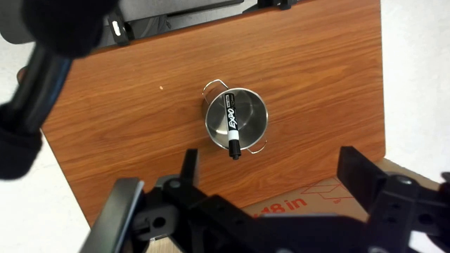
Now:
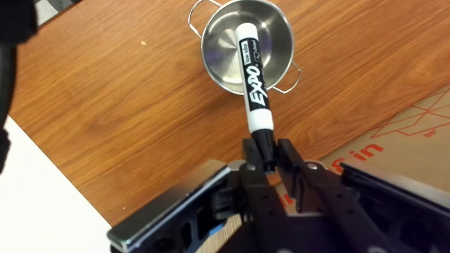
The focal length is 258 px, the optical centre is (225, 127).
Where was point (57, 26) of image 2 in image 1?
[100, 58]
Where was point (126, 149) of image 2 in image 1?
[121, 160]
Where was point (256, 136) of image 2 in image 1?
moved
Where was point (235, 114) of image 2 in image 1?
[212, 154]
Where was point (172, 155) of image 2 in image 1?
[155, 173]
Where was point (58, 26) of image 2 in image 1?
[100, 59]
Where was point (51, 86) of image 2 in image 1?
[78, 100]
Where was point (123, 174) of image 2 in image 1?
[111, 180]
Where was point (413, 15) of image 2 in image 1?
[345, 119]
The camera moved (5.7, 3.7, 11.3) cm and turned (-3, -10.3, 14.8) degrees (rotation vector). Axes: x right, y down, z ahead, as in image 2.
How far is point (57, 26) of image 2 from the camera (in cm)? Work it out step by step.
In image 1: (100, 58)
Lens distortion: small
Without the rotation = (100, 58) rotated by (3, 10.3, -14.8) degrees = (138, 76)
Shift in x = 138 - 57 = 81 px
Pixels from centre = 138 - 225 = -87 px
Depth = (focal length * move right - pixels from centre * move ahead) / shift = (258 * 5.7 - (-87) * 11.3) / 81 = (1470.6 - (-983.1)) / 81 = 2453.7 / 81 = 30.3 cm
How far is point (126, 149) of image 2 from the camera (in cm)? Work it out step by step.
In image 1: (121, 160)
Lens distortion: small
Without the rotation = (121, 160) rotated by (3, 10.3, -14.8) degrees = (181, 163)
Shift in x = 181 - 126 = 55 px
Pixels from centre = 181 - 225 = -44 px
Depth = (focal length * move right - pixels from centre * move ahead) / shift = (258 * 5.7 - (-44) * 11.3) / 55 = (1470.6 - (-497.2)) / 55 = 1967.8 / 55 = 35.8 cm
